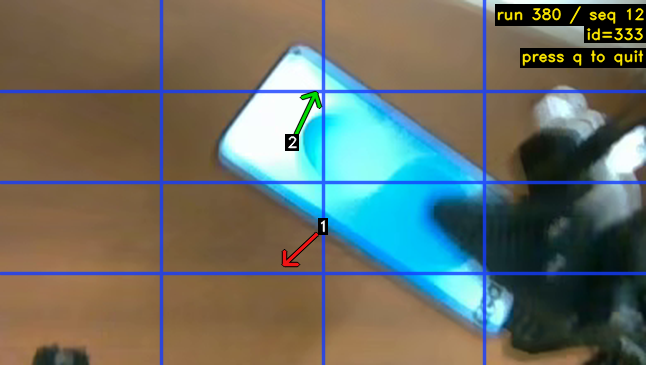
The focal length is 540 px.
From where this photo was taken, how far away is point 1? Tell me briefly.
Relative to the camera, point 1 sits at a depth of 45.7 cm.

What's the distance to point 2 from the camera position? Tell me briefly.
From the lens, point 2 is about 26.1 cm away.

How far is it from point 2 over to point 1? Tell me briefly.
Measured in 3D, the distance from point 2 to point 1 is 22.8 cm.

